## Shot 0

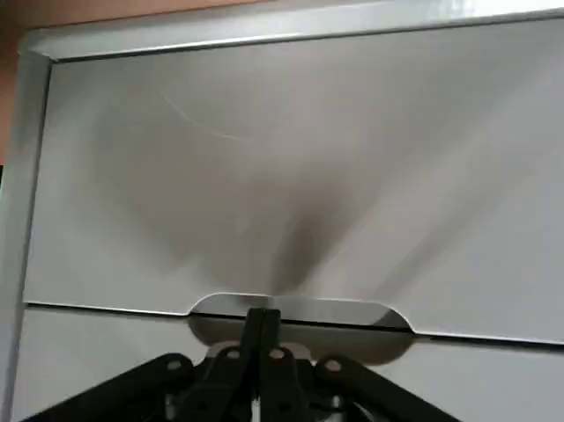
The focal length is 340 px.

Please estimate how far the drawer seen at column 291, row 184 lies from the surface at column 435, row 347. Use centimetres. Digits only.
9.9
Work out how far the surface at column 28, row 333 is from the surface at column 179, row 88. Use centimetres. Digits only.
16.3
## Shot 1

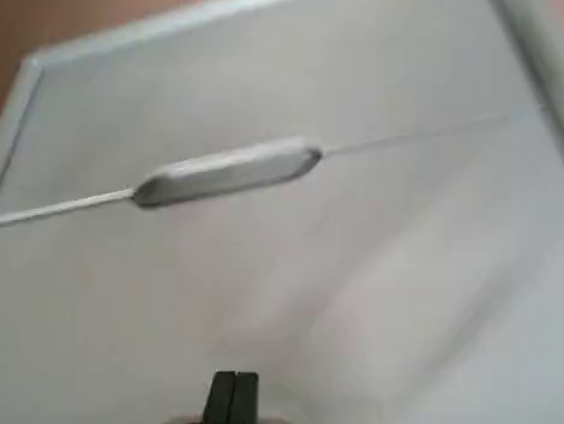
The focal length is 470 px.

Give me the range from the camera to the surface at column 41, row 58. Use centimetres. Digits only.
36.3
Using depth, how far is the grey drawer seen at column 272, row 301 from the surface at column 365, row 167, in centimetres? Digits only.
7.7
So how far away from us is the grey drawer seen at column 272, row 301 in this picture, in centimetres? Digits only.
19.2
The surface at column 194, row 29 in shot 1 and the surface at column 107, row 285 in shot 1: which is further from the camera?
surface at column 194, row 29 in shot 1
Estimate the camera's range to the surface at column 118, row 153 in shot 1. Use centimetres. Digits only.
28.1
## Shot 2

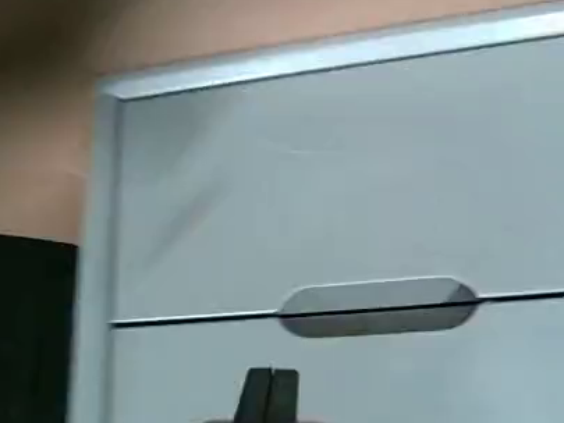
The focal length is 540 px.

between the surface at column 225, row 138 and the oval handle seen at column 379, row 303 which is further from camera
surface at column 225, row 138
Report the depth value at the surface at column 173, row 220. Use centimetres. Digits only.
34.3
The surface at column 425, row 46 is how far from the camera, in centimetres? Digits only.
32.6
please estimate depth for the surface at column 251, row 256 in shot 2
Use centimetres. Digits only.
32.2
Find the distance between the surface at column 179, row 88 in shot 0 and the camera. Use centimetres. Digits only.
19.1
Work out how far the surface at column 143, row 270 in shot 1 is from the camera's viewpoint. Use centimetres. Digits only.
22.2
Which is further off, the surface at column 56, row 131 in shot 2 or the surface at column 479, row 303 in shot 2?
surface at column 56, row 131 in shot 2
